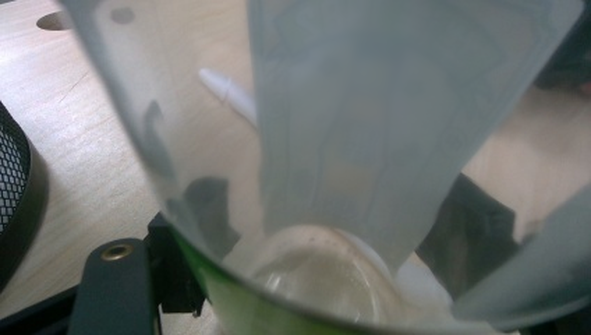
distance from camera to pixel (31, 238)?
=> Approximately 0.136 m.
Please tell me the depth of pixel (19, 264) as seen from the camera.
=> Approximately 0.128 m.
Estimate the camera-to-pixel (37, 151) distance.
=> Approximately 0.172 m.
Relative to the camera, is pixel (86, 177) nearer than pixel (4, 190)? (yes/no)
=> No.
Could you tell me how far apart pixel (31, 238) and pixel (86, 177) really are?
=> Approximately 0.037 m.
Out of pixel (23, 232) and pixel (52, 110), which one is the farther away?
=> Pixel (52, 110).
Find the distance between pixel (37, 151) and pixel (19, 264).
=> Approximately 0.073 m.
